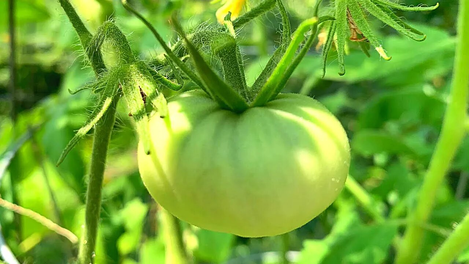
<question>Which is bigger, the green sepal at (97, 110) or the green tomato?
(A) the green sepal
(B) the green tomato</question>
<answer>B</answer>
